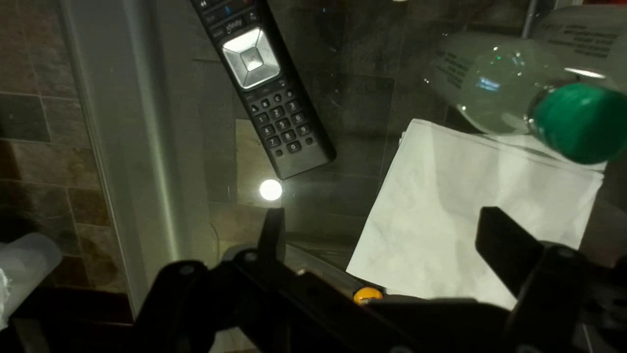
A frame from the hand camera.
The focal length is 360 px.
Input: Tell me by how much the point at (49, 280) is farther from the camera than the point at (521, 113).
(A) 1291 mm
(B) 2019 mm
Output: (A)
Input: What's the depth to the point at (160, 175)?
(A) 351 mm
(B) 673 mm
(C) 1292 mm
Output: (A)
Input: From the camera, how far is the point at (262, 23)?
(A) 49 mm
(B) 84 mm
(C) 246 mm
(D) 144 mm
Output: (C)
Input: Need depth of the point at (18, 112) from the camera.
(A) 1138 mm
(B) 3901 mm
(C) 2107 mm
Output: (A)
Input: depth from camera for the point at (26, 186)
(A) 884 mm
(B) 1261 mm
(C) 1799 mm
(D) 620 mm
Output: (B)
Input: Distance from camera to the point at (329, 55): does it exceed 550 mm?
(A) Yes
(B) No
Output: (B)
